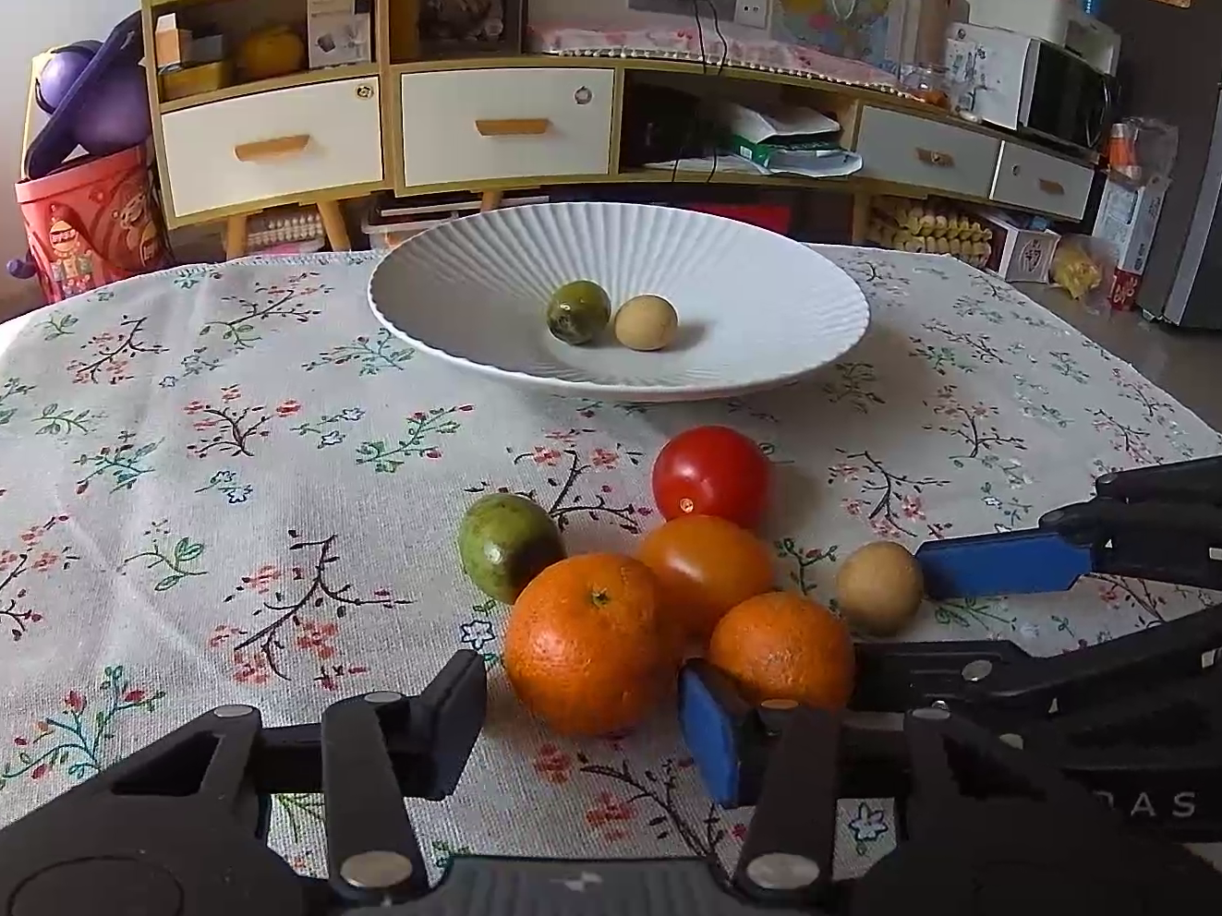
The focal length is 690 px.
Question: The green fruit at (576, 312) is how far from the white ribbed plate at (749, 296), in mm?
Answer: Around 86 millimetres

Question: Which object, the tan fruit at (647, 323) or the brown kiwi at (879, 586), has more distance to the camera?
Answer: The tan fruit

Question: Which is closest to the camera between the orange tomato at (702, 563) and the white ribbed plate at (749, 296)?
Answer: The orange tomato

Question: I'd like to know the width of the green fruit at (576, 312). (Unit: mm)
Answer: Around 28 millimetres

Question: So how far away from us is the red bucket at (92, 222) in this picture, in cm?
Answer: Around 83.6 centimetres

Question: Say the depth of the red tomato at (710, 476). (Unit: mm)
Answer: Around 194 millimetres

